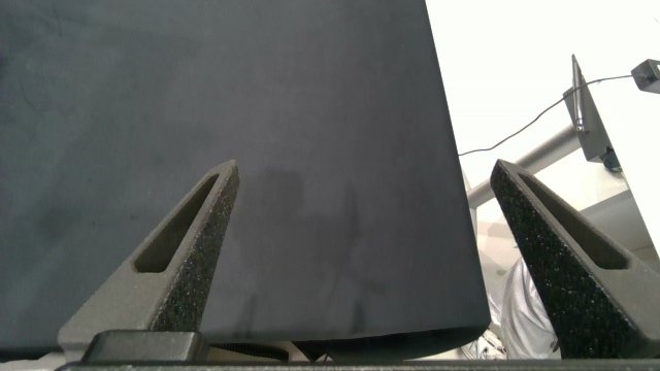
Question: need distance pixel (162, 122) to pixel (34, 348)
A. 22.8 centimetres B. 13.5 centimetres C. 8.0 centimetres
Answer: A.

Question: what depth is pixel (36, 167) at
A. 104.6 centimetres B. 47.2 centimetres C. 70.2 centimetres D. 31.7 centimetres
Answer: D.

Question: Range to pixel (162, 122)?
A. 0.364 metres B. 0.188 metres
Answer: A.

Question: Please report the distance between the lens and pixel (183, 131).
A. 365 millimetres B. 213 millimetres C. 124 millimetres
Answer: A.

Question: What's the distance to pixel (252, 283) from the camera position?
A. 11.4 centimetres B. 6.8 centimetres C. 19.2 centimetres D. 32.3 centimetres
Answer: D.

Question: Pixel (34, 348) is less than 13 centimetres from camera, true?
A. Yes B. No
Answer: B.

